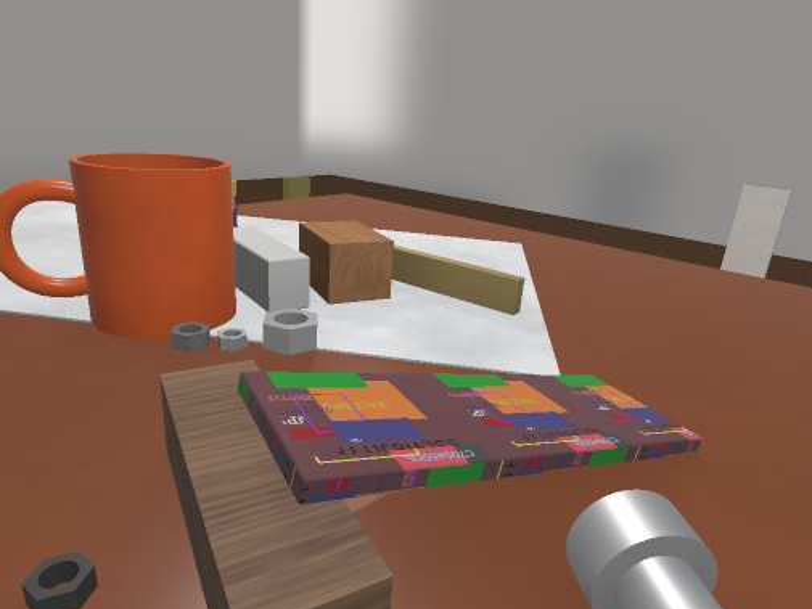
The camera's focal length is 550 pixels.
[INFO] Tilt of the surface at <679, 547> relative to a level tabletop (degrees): 90 degrees
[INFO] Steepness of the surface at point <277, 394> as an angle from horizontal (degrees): 11 degrees
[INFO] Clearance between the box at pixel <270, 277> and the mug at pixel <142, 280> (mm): 11 millimeters
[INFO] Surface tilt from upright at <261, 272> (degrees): 0 degrees
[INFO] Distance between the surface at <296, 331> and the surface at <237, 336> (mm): 30 millimeters
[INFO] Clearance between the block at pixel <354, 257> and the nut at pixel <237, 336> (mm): 68 millimeters
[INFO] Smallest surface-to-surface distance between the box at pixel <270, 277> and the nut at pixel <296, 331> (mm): 28 millimeters
